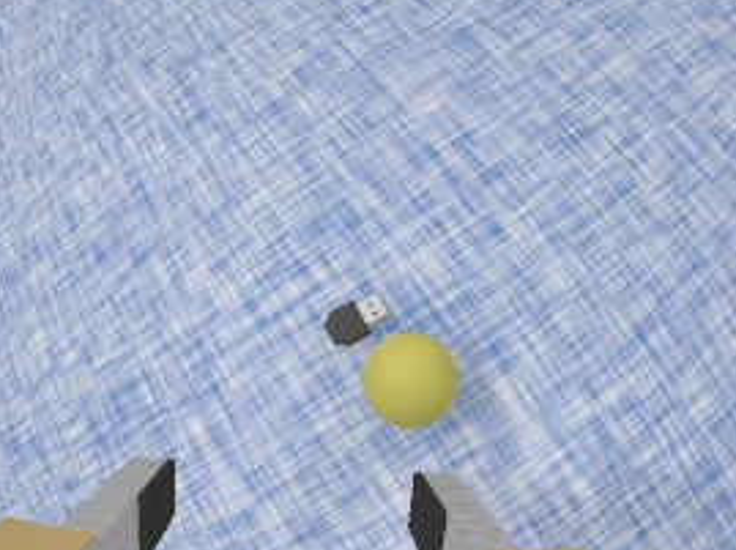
### aligned with the ball within 0.02 m?
A. No
B. Yes
A. No

### How far does the camera sit from the plug?
A. 0.13 m
B. 0.26 m
B. 0.26 m

### For the fingers to point straight at the plug, how much horizontal and vertical travel is needed?
A. left: 0.03 m; down: 0.04 m
B. right: 0.03 m; down: 0.04 m
C. right: 0.03 m; up: 0.04 m
D. left: 0.03 m; up: 0.04 m
C. right: 0.03 m; up: 0.04 m

### left or right of the jaws: the spot at <685, 140>
A. right
B. left
A. right

